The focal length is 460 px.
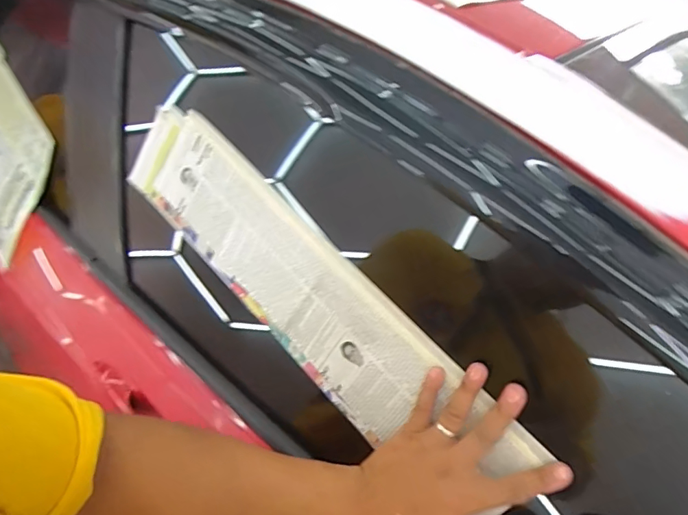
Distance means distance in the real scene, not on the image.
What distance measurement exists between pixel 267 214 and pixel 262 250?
0.043 meters

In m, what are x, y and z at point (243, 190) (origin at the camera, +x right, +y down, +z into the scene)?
(-0.117, -0.079, 0.532)

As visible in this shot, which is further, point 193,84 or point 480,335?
point 193,84

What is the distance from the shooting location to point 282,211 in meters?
0.506

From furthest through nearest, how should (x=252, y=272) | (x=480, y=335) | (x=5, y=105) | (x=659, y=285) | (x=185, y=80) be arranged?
(x=185, y=80) > (x=5, y=105) > (x=480, y=335) > (x=252, y=272) > (x=659, y=285)

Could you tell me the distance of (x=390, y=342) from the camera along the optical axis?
44.1 centimetres

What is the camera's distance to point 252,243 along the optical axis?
1.770 ft

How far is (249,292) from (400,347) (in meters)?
0.203

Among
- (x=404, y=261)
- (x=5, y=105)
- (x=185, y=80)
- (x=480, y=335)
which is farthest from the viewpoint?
(x=185, y=80)

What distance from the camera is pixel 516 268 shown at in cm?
69.6

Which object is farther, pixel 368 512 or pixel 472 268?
pixel 472 268

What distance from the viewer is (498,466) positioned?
38.8 centimetres

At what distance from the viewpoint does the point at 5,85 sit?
1.064m

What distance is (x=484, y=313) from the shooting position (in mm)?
692

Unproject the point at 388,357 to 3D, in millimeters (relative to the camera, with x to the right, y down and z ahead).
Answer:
(43, 97, 444)

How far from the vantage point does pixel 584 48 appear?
0.461 metres

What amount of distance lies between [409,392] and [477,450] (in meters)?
0.078

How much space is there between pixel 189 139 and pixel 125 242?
1.418 m

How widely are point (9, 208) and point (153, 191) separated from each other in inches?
22.07

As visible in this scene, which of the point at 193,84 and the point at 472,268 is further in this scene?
the point at 193,84

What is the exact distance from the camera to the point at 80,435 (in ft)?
1.087

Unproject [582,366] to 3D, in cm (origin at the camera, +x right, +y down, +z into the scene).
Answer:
(39.5, 18.1, 75.4)

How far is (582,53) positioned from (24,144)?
3.377ft
